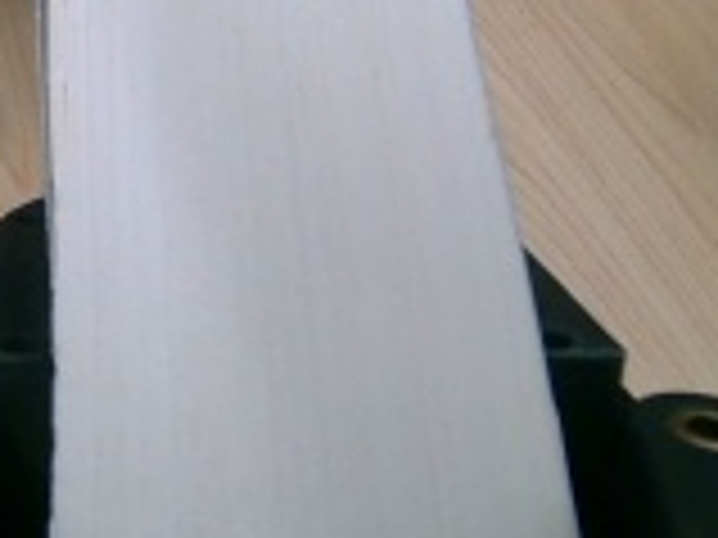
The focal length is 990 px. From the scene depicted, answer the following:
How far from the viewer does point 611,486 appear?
0.260 ft

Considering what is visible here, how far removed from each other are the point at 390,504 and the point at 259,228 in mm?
22

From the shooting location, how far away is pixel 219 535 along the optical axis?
0.220 feet

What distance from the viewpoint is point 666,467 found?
72 millimetres

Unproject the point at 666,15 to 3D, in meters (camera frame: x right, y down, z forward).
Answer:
(0.113, -0.096, 0.395)

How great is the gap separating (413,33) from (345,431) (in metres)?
0.034

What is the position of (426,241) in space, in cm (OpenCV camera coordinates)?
(0.5, -0.2, 7.9)

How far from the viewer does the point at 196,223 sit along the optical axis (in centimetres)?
7.5

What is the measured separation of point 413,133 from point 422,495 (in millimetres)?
29

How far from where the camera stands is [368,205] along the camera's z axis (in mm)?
79

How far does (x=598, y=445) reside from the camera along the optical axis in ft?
0.270

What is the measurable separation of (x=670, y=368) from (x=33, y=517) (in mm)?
292

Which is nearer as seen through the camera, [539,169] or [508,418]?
[508,418]

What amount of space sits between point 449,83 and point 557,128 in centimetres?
29.1

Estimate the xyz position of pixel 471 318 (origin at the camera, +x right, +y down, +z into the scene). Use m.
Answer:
(0.008, 0.004, 0.077)

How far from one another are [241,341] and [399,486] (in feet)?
0.049

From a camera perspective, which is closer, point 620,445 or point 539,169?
point 620,445

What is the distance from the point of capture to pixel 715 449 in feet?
0.244

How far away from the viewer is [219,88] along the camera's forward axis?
0.079 meters

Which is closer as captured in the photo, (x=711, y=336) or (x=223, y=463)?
(x=223, y=463)

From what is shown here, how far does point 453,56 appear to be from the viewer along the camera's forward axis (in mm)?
85
